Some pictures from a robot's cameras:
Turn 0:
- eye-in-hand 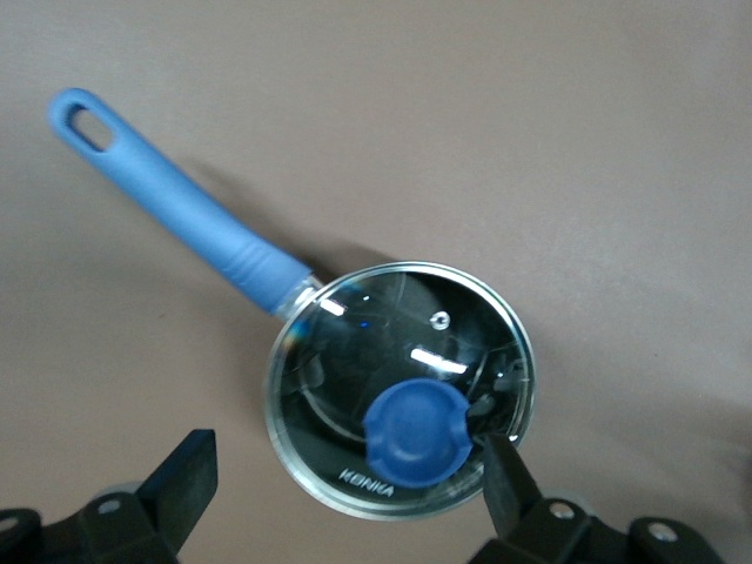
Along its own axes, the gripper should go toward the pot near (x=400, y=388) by 22mm right and 2mm up.
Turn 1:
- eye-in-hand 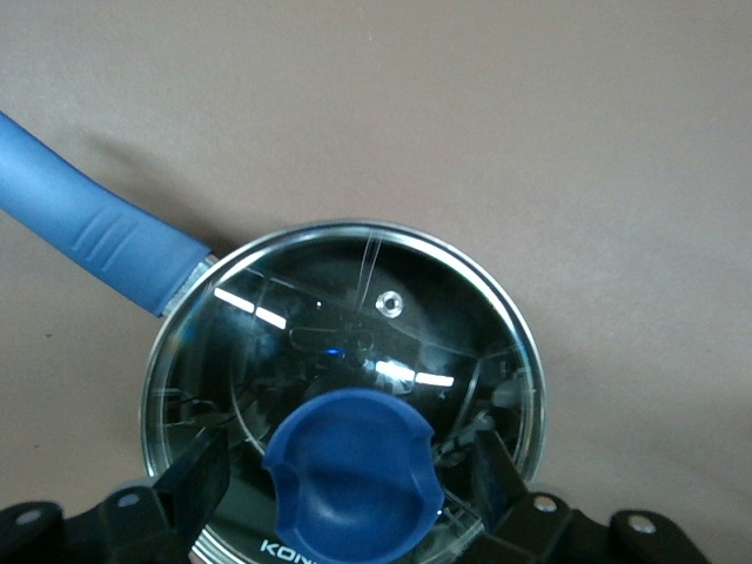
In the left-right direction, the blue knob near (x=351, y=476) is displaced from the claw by 1mm right.
